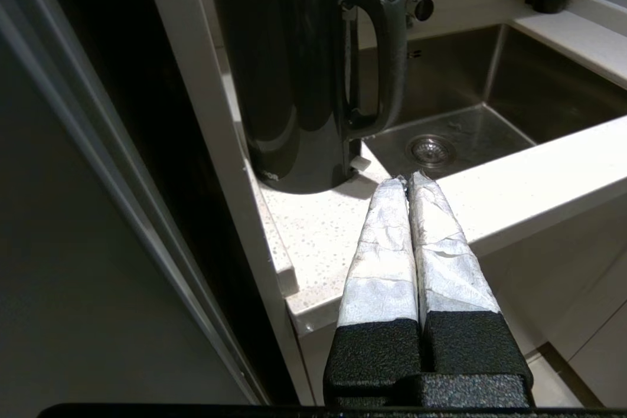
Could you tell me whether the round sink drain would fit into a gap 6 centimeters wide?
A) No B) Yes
A) No
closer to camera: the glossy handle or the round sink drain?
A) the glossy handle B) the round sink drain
A) the glossy handle
